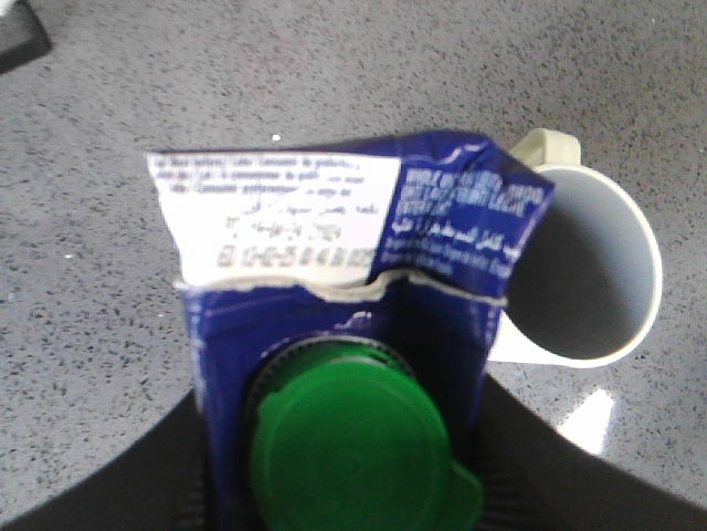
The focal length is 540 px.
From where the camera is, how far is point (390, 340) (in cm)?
9.1

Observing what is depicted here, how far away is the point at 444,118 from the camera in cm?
34.1

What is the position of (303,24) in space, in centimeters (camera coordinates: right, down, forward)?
(-3.1, -13.4, 33.7)

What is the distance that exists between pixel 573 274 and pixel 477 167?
213 millimetres

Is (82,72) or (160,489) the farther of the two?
(82,72)

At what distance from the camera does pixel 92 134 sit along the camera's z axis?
0.959ft

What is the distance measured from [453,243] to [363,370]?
24mm

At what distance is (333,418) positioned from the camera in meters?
0.08

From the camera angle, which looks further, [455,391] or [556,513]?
[455,391]

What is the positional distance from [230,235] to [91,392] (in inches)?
9.16

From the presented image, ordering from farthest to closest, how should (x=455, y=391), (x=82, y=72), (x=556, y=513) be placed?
(x=82, y=72), (x=455, y=391), (x=556, y=513)

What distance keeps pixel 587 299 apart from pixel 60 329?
256 millimetres

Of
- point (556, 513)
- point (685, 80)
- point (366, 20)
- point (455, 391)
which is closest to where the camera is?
point (556, 513)

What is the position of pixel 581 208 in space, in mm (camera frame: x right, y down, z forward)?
(105, -15, 252)

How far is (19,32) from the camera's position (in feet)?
0.94

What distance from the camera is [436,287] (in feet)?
0.28

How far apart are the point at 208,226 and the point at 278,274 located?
0.01 metres

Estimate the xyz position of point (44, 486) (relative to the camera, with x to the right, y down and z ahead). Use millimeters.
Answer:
(-143, 113, 252)

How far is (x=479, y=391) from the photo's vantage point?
0.09 metres

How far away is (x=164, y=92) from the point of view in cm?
30.6

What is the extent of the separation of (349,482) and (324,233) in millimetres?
35

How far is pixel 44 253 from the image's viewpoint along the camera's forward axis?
0.898ft

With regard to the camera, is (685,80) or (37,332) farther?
(685,80)
